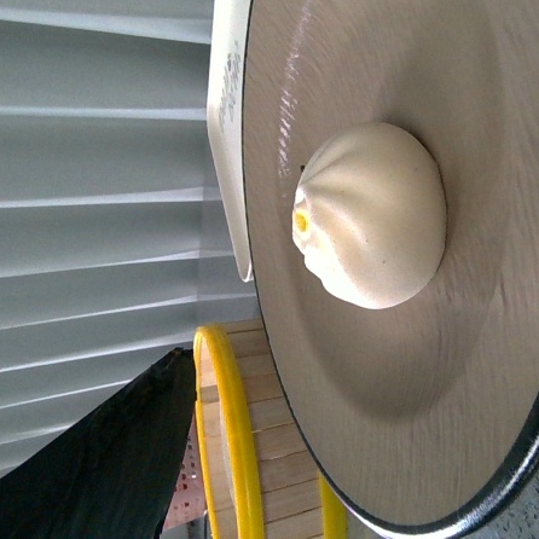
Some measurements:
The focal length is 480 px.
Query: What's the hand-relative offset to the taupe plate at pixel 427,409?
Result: 1.6cm to the right; 3.4cm down; 1.8cm forward
